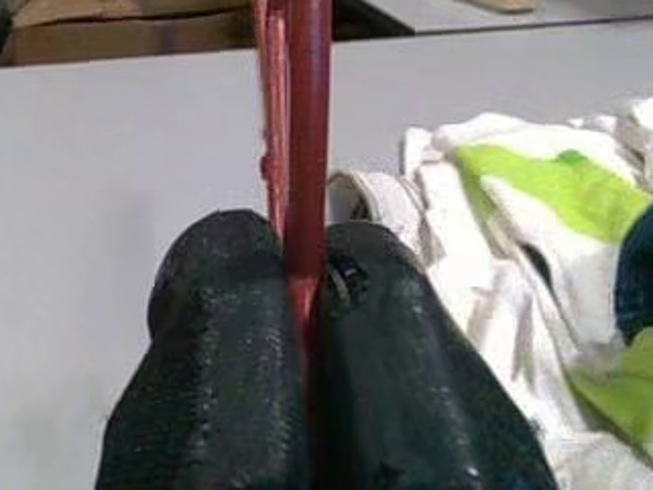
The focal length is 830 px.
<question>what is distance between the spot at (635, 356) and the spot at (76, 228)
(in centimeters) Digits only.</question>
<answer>27.3</answer>
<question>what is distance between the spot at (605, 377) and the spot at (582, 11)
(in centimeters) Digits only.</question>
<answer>63.2</answer>
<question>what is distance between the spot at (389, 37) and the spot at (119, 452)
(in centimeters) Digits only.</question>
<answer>76.8</answer>
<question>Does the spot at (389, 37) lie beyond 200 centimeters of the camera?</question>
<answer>No.</answer>
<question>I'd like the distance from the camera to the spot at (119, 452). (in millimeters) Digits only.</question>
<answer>63</answer>
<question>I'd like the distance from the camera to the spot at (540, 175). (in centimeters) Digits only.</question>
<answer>42.2</answer>
